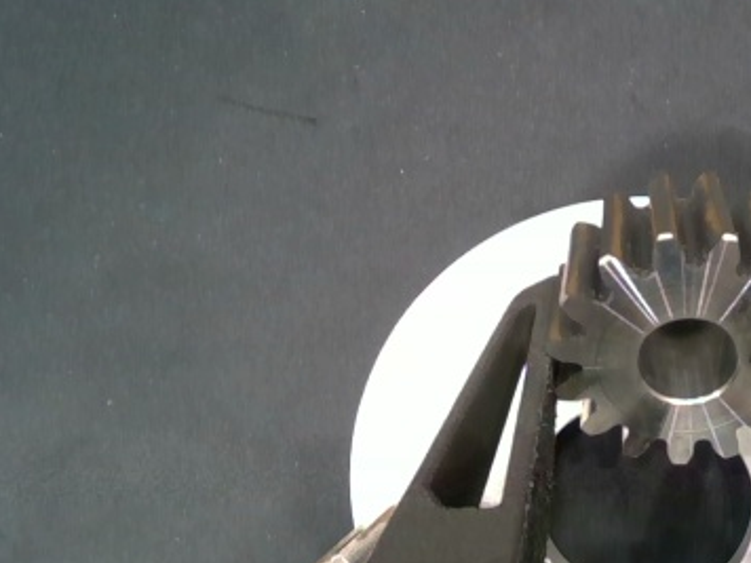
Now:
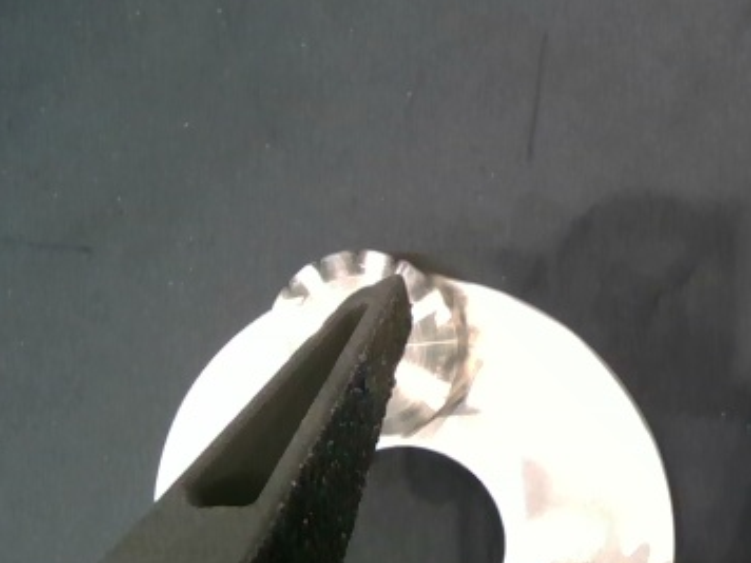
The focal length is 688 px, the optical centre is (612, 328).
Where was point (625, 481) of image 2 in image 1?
out of view
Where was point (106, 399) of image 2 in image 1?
[311, 296]
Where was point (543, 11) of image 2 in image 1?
out of view
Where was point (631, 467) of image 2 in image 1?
out of view
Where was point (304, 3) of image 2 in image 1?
out of view
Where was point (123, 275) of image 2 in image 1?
[349, 155]
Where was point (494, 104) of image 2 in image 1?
out of view
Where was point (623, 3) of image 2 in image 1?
out of view
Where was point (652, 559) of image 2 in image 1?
out of view
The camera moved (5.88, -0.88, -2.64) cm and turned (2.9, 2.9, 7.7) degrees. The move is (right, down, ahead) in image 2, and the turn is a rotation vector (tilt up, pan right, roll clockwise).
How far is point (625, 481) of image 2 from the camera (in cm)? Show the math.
Match in image 1: out of view, so can't triangulate
Depth ≈ 17.5 cm
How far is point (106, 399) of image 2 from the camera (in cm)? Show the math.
Match in image 1: (311, 296)
Lens distortion: small
Corrected for the turn = (311, 296) rotated by (-2.9, -2.9, -7.7) degrees = (269, 374)
Shift in x = 269 − 106 = 163 px
Pixels from centre = 269 − 612 = -343 px
Depth = (focal length × move right − pixels from centre × move ahead) ÷ shift = (688 × 5.88 − (-343) × (-2.64)) ÷ 163 = (4045.44 − 905.52) ÷ 163 = 3139.92 ÷ 163 = 19.3 cm
